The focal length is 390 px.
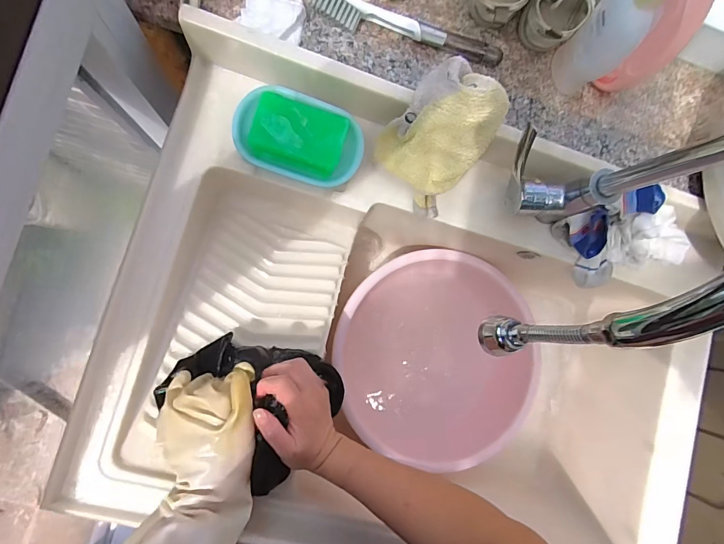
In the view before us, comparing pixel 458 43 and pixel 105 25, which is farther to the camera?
pixel 458 43

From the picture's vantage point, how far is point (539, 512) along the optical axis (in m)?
0.646

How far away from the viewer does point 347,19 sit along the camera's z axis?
1.562 ft

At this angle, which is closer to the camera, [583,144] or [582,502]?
[583,144]

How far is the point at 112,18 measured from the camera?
1.331 ft

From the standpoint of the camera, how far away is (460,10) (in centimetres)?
51.6

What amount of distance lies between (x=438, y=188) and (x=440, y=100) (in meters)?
0.106

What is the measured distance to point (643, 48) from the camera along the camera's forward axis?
0.459 meters

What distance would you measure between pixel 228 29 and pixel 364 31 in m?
0.167

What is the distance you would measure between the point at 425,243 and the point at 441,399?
0.274m

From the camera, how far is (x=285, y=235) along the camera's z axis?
0.565 metres

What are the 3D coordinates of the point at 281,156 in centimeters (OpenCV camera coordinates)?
(-9.2, -13.2, 44.5)

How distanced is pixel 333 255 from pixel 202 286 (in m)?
0.182

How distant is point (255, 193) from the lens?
1.797 feet

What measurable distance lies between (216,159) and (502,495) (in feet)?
2.346

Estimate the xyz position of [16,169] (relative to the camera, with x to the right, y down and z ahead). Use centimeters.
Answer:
(-29.6, -8.8, 33.4)

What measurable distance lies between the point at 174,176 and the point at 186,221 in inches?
2.14

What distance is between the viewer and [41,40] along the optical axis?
0.329m

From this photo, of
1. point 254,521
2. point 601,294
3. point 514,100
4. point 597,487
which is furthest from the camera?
point 601,294

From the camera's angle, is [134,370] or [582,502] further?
[582,502]

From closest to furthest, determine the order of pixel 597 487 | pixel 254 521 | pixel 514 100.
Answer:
pixel 254 521
pixel 514 100
pixel 597 487

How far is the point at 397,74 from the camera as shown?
472mm

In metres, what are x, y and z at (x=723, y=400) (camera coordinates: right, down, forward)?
(0.560, 0.199, 0.603)
